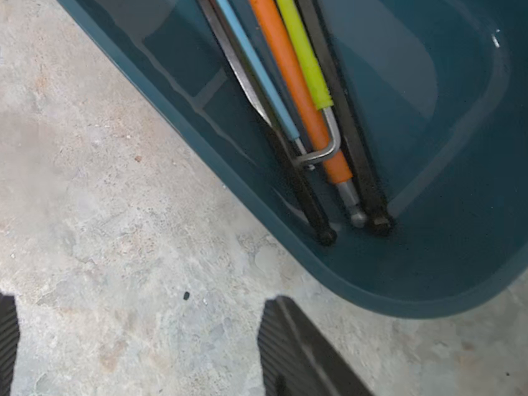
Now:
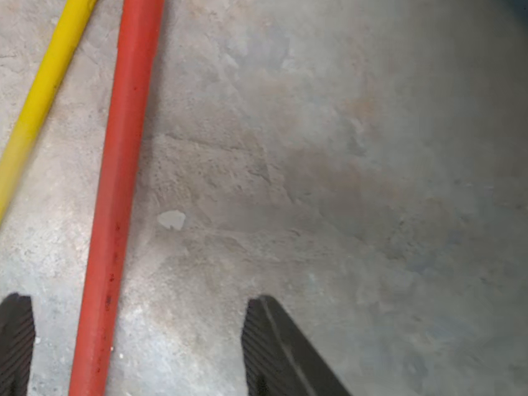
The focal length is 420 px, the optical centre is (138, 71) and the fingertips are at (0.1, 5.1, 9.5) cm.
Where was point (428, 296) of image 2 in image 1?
[75, 194]
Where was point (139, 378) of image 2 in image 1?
out of view
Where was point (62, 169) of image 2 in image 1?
out of view
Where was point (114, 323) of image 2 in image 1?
out of view
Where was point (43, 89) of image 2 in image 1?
out of view
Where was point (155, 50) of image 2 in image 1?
out of view
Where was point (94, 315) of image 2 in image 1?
out of view
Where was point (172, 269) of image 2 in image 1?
out of view
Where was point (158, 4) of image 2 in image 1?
out of view
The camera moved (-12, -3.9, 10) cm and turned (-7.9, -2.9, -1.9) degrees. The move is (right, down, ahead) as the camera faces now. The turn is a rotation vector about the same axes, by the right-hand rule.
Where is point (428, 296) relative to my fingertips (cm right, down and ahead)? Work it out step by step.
Match in image 1: (75, 194)
Lens distortion: small
With the camera's turn undone = (75, 194) rotated by (7.9, 2.9, 1.9) degrees = (95, 131)
Disparity in x = 95 - 428 = -333 px
Pixels from centre = 95 - 138 = -43 px
Depth = (focal length · move right - pixels from centre · move ahead) / disparity = (420 · (-12) - (-43) · 10) / (-333) = (-5040 - (-430)) / (-333) = -4610 / (-333) = 13.8 cm
Right of the camera ≈ 9.6 cm
Down from the camera ≈ 6.9 cm
Offset = (right, down, depth) - fingertips = (9.6, 6.9, 13.8) - (0.1, 5.1, 9.5) = (9.5, 1.8, 4.3) cm
Between the fingers? no
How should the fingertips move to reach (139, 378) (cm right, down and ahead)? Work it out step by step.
Match in image 1: out of view, so can't triangulate
Depth by eye ≈ 15.0 cm
Right of the camera ≈ 0.0 cm
Down from the camera ≈ 10.2 cm
Offset = (right, down, depth) - fingertips = (0.0, 10.2, 15.0) - (0.1, 5.1, 9.5) = (-0.1, 5.1, 5.5) cm
Between the fingers? no
